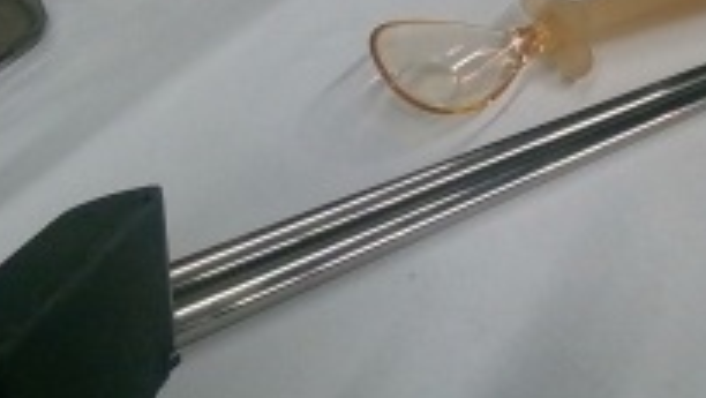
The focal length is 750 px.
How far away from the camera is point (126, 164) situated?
0.549ft

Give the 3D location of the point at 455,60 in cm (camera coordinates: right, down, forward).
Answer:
(2.6, -3.5, 18.6)

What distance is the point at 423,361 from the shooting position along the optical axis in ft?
0.473

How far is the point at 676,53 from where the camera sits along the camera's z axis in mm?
192

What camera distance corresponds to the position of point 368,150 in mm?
172

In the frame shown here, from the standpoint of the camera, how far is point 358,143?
0.173 metres

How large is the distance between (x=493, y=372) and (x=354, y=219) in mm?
43

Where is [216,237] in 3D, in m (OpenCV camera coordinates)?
(-0.028, 0.008, 0.158)

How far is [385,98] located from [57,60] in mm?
79

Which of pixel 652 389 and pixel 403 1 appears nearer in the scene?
pixel 652 389

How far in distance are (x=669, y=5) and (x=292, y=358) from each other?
5.18 inches

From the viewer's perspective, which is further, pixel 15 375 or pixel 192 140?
pixel 192 140

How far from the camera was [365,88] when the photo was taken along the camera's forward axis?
7.17 inches

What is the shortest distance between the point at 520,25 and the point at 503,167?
4.8cm

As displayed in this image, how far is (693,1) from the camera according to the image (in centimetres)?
19.2

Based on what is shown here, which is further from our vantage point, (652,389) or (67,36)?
(67,36)

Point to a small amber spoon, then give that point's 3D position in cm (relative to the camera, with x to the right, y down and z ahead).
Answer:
(572,29), at (5.4, -4.2, 18.0)

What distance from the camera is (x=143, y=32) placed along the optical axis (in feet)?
0.620
